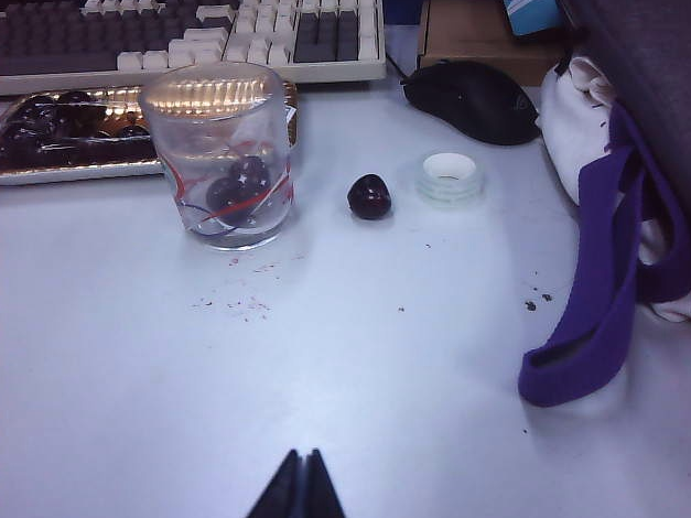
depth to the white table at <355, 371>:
244 millimetres
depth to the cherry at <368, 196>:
321 millimetres
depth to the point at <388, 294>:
281 millimetres
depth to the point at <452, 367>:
243 millimetres
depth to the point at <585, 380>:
210 millimetres
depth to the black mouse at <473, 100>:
397 millimetres
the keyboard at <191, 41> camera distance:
475 millimetres
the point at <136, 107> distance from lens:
428 millimetres
